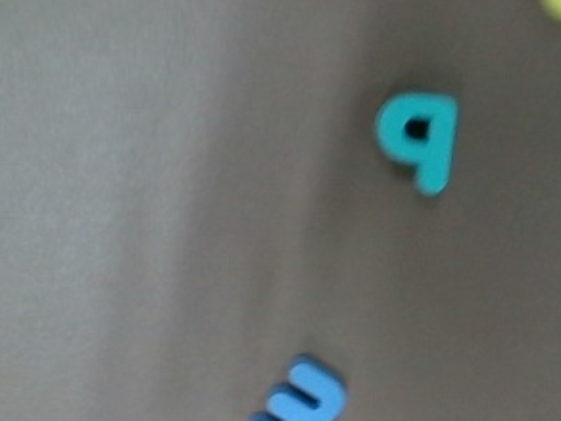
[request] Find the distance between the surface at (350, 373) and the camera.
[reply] 266 millimeters.
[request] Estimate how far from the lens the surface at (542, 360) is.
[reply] 268 millimeters.
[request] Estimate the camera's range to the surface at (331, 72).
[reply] 249 millimeters.
